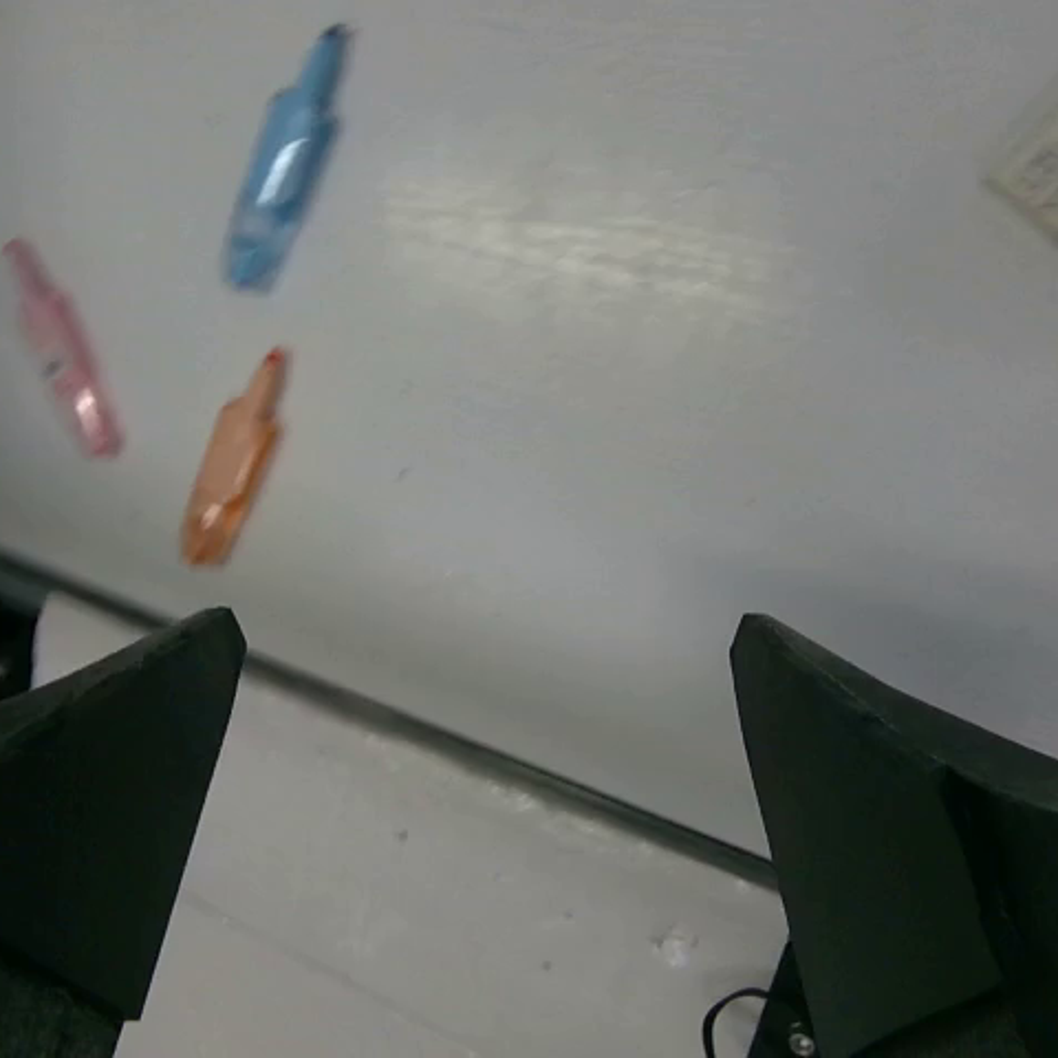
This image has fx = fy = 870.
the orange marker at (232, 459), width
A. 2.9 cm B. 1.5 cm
A.
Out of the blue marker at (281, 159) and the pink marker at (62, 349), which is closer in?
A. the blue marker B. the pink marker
A.
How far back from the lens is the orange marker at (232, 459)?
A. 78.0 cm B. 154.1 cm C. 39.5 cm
C.
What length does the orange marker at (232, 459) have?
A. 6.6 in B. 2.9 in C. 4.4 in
C.
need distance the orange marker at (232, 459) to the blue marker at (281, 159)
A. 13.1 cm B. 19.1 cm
A.
